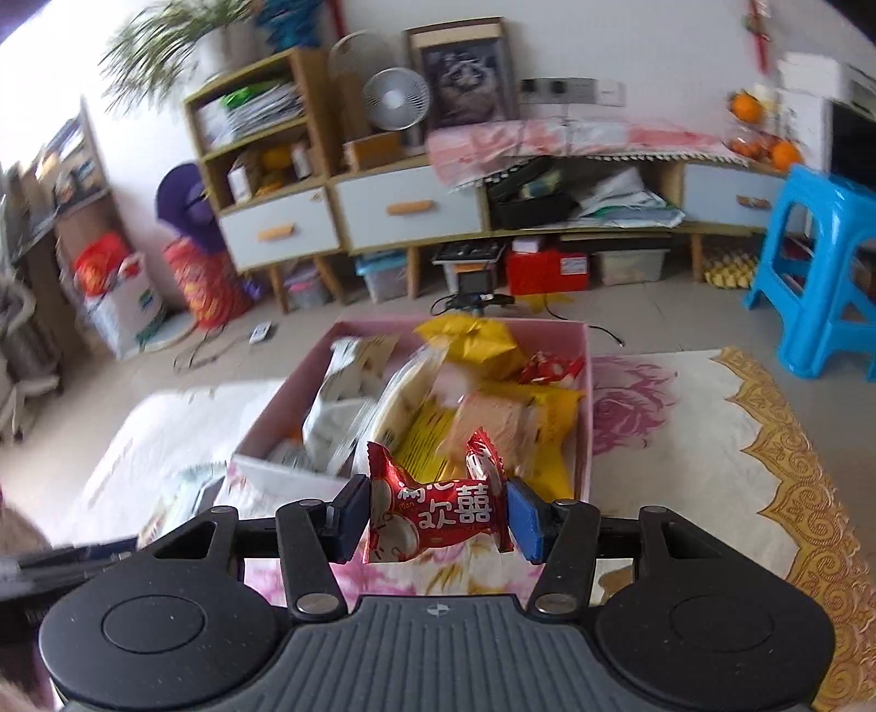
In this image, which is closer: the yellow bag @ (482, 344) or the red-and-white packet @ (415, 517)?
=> The red-and-white packet.
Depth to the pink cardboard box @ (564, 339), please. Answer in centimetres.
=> 35.0 cm.
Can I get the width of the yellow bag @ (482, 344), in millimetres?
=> 36 mm.
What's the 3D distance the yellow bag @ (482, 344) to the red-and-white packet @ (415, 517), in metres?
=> 0.177 m.
